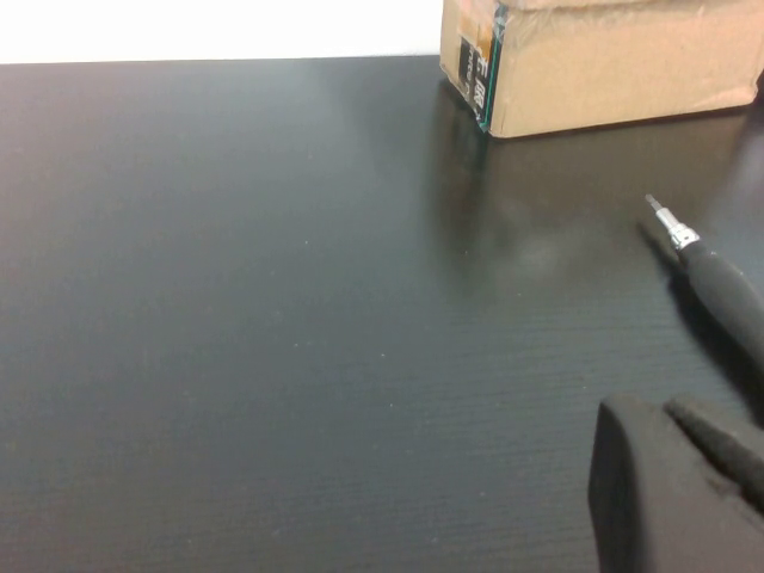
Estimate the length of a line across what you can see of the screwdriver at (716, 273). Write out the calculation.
Physical span ≈ 2.2 cm
Edge pixels: (695, 291), (730, 262)
Apparent span = √((730 − 695)² + (291 − 262)²) = 45 px
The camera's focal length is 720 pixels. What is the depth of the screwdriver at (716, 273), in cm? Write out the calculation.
Distance = focal length × physical span ÷ apparent span = 720 × 2.2 ÷ 45 = 35.2 cm
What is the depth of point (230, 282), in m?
0.35
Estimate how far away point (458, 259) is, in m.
0.37
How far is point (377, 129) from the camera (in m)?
0.48
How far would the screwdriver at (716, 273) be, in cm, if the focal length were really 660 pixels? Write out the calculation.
Distance = focal length × physical span ÷ apparent span = 660 × 2.2 ÷ 45 = 32.3 cm
